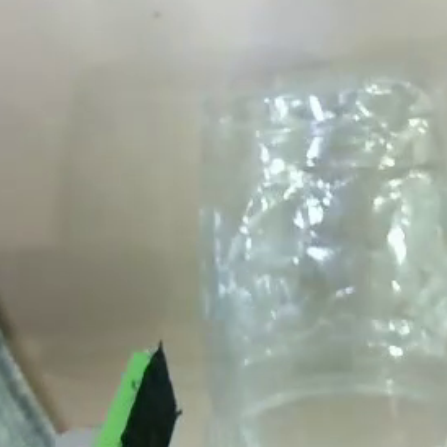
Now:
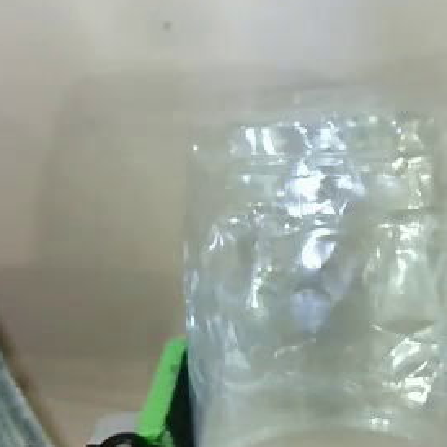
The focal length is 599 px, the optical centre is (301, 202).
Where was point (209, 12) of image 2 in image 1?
[198, 3]
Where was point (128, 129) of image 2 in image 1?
[122, 113]
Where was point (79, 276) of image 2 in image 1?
[76, 254]
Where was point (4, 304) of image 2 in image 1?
[3, 283]
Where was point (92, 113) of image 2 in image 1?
[89, 98]
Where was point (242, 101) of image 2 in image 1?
[229, 85]
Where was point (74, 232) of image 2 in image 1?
[71, 211]
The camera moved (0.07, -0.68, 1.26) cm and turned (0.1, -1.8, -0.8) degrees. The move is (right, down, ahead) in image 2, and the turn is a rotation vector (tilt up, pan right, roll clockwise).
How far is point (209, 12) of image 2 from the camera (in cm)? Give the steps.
In image 1: (198, 3)
Lens distortion: too large to triangulate
Depth ≈ 14.3 cm
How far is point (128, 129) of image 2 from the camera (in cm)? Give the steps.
In image 1: (122, 113)
Lens distortion: too large to triangulate
Depth ≈ 15.6 cm
